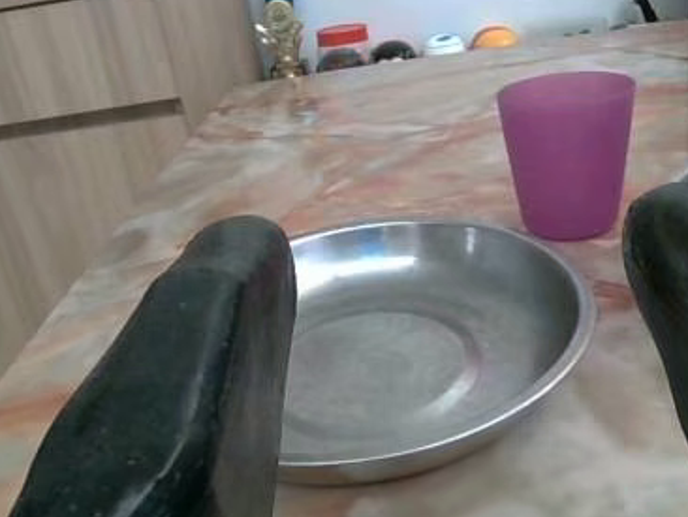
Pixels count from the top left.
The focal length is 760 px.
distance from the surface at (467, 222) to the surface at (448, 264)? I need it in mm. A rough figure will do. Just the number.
23
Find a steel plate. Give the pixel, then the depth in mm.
(414, 348), 342 millimeters
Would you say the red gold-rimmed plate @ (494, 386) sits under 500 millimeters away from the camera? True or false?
no red gold-rimmed plate visible
